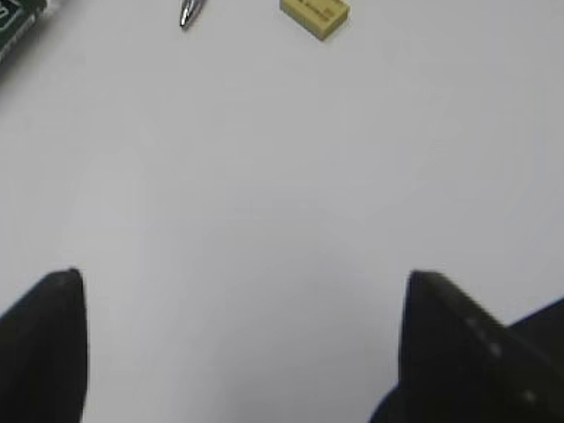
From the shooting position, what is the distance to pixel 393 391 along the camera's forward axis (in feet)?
1.065

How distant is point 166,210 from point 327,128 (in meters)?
0.091

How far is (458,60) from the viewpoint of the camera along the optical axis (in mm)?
375

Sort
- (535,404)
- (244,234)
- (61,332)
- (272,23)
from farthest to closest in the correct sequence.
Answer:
1. (272,23)
2. (244,234)
3. (61,332)
4. (535,404)

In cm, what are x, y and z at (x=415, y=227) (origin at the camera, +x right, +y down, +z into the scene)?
(6.2, 0.7, 34.7)

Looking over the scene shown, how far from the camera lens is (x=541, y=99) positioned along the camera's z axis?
1.213 ft

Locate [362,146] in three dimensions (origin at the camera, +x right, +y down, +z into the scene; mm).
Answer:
(40, -33, 358)

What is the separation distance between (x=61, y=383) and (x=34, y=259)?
243mm

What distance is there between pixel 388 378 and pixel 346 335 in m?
0.025

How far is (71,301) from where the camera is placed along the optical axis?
0.355ft

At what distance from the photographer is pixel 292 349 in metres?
0.327

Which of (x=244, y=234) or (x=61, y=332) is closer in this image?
(x=61, y=332)

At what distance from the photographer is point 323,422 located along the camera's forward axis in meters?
0.319

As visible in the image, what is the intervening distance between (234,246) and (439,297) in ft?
0.773

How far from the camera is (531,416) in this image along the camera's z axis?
82 millimetres

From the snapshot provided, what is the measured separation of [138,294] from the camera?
0.332 m

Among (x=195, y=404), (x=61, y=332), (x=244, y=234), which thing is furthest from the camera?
(x=244, y=234)

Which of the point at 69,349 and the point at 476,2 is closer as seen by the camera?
the point at 69,349

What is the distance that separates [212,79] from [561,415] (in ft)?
1.002

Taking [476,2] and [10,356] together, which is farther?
[476,2]

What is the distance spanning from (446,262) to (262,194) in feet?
0.298

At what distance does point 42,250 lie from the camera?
33.5 cm

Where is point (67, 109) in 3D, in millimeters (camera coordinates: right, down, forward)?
(-110, -52, 358)
